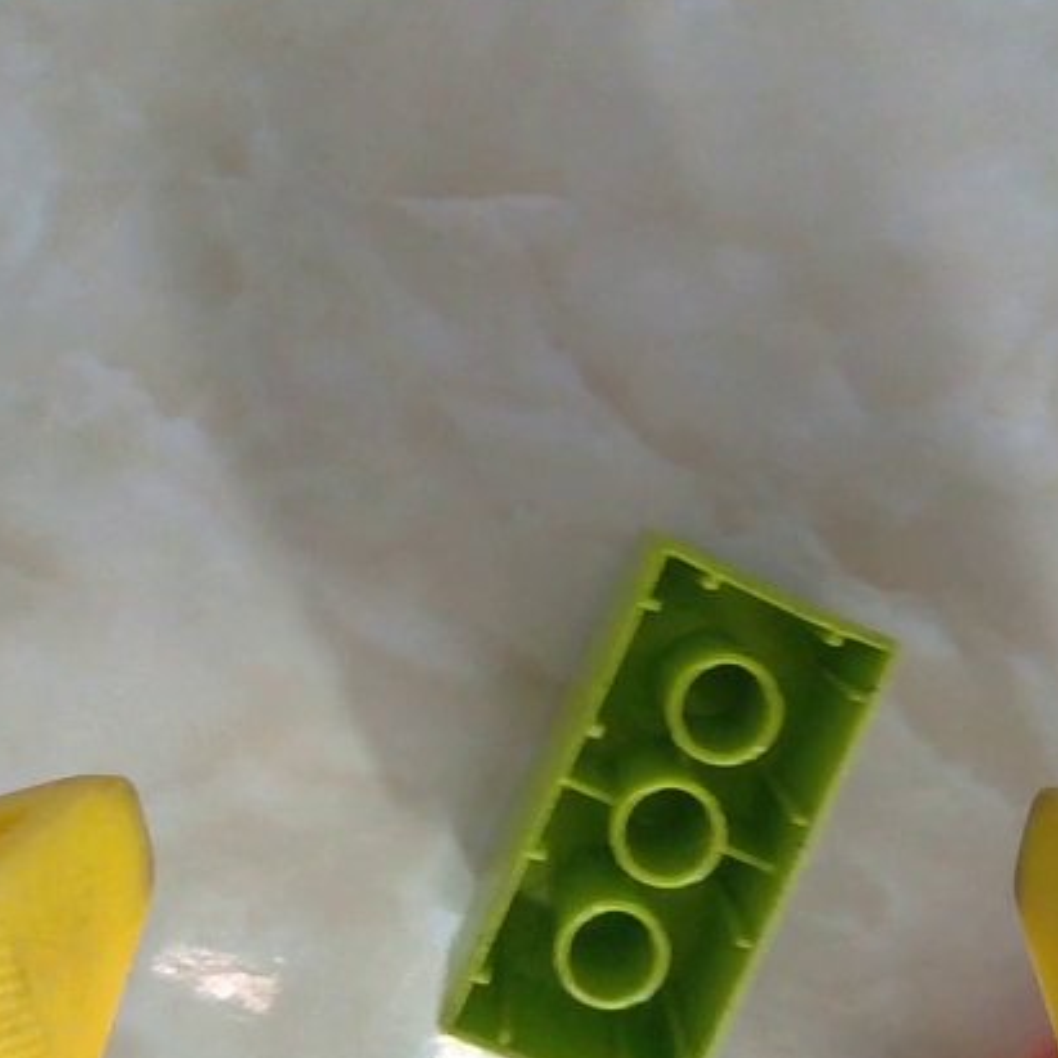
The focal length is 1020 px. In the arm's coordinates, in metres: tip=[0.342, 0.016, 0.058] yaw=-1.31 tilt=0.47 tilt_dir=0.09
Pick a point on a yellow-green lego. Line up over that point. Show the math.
Yellow-green lego: at (670, 832)
Spot straight below the gripper: (558, 734)
Error right in the image ≈ 0.014 m
Error up in the image ≈ -0.012 m
Image right, in the arm's axes = (cos(yaw), sin(yaw)) = (cos(-1.31), sin(-1.31)) = (0.258, -0.966)
Image up, in the arm's axes = (-sin(yaw), cos(yaw)) = (0.966, 0.258)
Move = error right * image right + error up * image up = 0.014 * (0.258, -0.966) + (-0.012) * (0.966, 0.258) = (-0.008, -0.017) m
Target = tip + move = (0.342, 0.016) + (-0.008, -0.017) = (0.334, -0.001) m
Distance to move = sqrt((-0.008)^2 + (-0.017)^2) = 0.019 m
Lined up before moving (within 0.02 m)? 0.019 < 0.02, so yes
